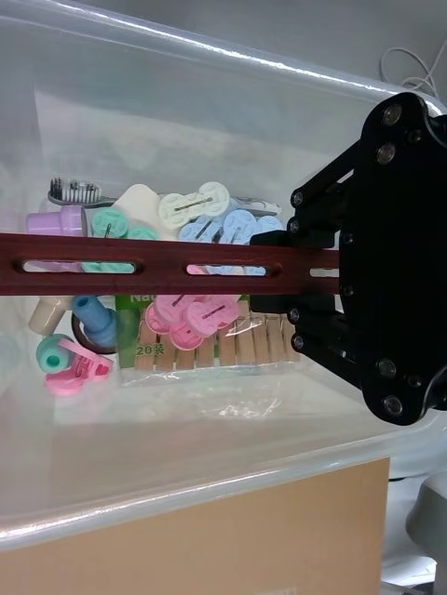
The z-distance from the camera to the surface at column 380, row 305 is 11 cm.
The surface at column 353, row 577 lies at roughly 49 cm from the camera.
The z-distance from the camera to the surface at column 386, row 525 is 65 cm.
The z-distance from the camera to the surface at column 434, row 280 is 10 cm.
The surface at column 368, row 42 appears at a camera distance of 109 cm.
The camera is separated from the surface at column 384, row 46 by 110 cm.
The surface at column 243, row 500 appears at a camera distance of 44 cm.
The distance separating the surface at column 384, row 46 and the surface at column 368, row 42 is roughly 6 cm.
